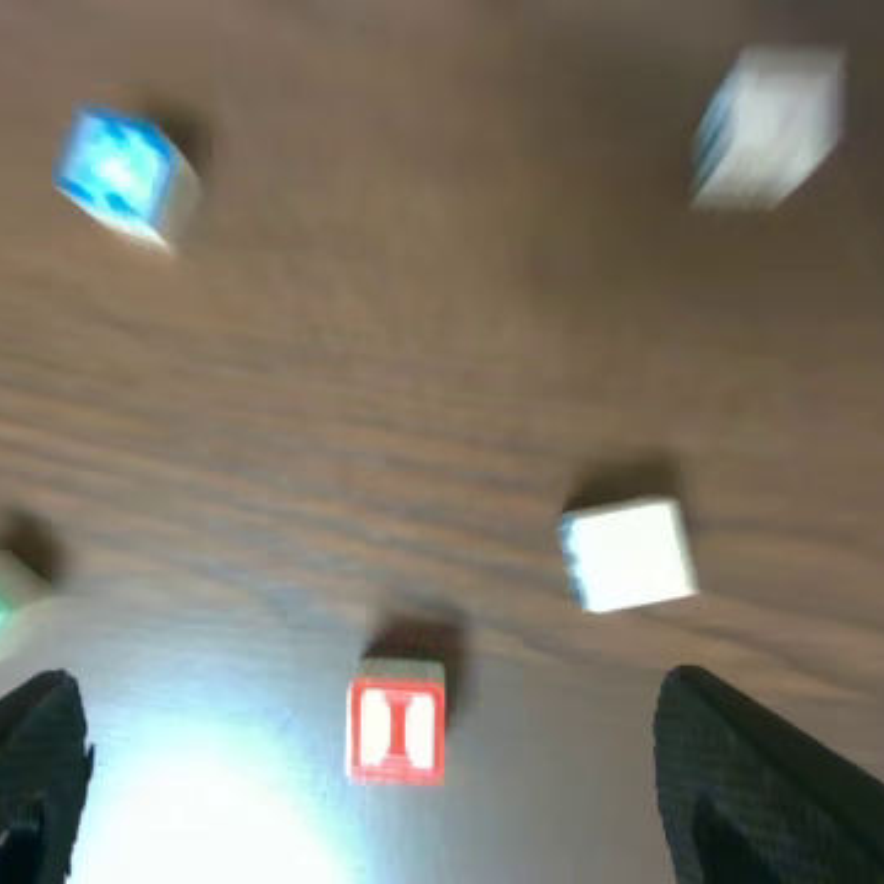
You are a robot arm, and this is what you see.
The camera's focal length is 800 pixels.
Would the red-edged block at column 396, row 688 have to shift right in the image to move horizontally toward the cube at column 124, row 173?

No.

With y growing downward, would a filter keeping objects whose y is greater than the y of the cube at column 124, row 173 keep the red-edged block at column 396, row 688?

Yes.

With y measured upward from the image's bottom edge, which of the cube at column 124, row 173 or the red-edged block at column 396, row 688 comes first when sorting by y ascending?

The red-edged block.

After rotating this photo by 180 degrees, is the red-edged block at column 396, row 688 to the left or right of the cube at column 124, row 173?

Left.

